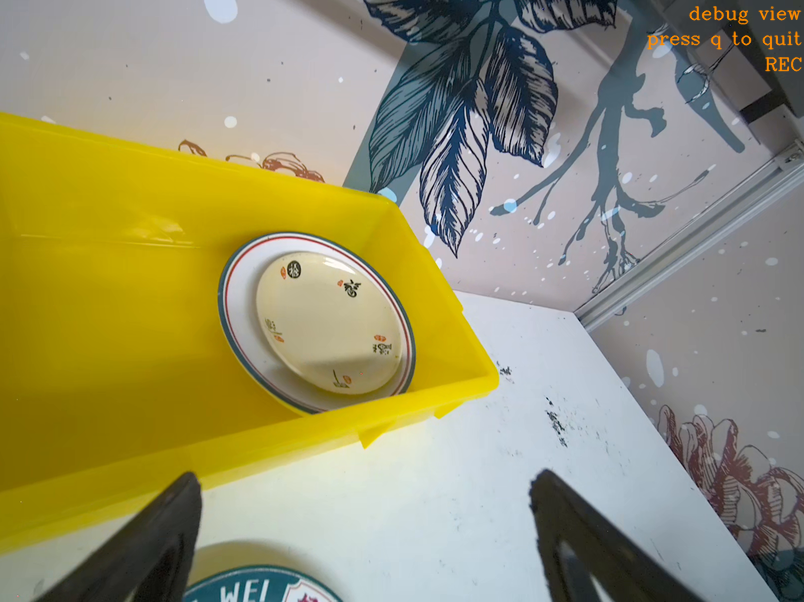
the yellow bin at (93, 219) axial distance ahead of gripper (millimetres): 223
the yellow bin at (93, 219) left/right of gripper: left
